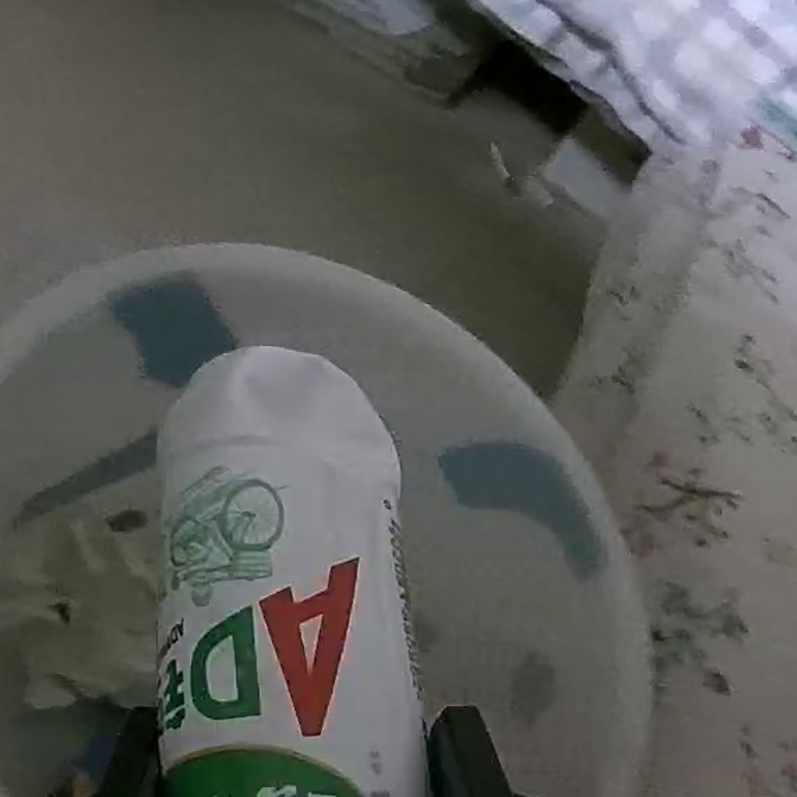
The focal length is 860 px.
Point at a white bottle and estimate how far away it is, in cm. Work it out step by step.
Position in the image: (281, 690)
Endpoints: (160, 772), (424, 737)
Span in pixels = sqrt((424 - 160)**2 + (772 - 737)**2) = 266 px
Physical span ~ 3.3 cm
Depth = focal length * physical span / span in pixels = 860 * 3.3 / 266 = 10.7 cm
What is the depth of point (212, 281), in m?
0.198
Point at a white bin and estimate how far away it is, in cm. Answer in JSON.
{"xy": [560, 466], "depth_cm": 22.1}
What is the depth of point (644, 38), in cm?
45.5
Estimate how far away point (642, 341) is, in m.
0.315
